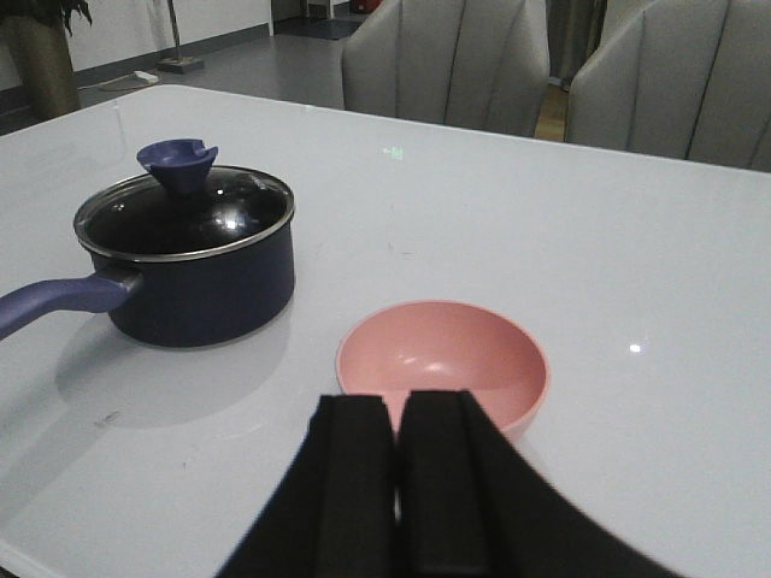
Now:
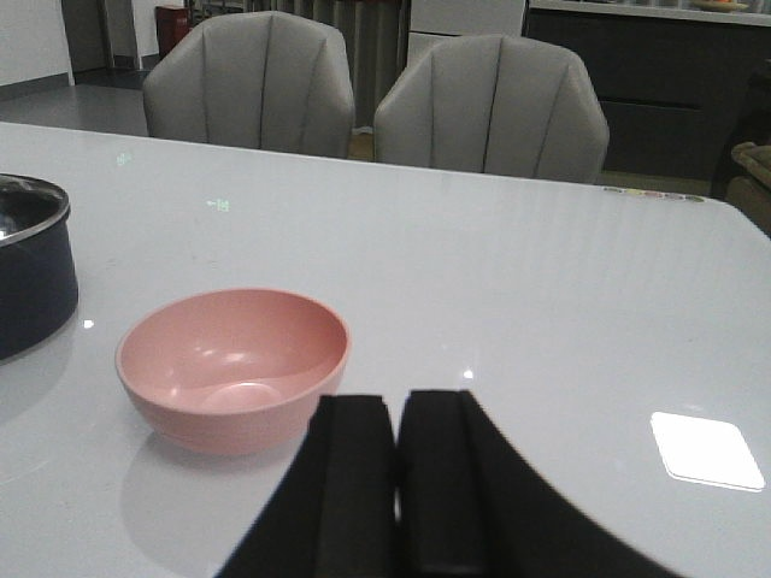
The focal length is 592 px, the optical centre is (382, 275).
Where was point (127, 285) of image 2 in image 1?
[332, 273]
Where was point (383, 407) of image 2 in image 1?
on the gripper
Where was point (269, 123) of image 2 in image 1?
[458, 87]
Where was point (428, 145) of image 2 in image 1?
[628, 116]
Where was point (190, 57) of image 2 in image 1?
[387, 21]
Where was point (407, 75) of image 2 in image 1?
[613, 37]
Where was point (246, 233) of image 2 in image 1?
[437, 223]
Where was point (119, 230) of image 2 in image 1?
[324, 213]
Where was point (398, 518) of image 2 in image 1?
on the gripper
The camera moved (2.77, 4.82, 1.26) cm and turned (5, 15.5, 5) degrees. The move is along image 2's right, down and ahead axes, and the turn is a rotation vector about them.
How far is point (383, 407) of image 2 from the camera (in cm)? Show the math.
Same point in image 1: it moves with the camera, so can't triangulate
Depth ~ 10.8 cm
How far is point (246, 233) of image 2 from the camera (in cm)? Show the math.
Same point in image 1: (437, 223)
Lens distortion: small
Corrected for the turn = (437, 223) rotated by (-5, -15.5, -5) degrees = (273, 277)
Disparity in y = 277 - 233 = 44 px
Pixels from centre = 277 - 275 = 2 px
Depth = (focal length * move down - pixels from centre * move ahead) / disparity = (592 * 4.82 - 2 * 1.26) / 44 = (2853.44 - 2.52) / 44 = 2850.92 / 44 = 64.8 cm
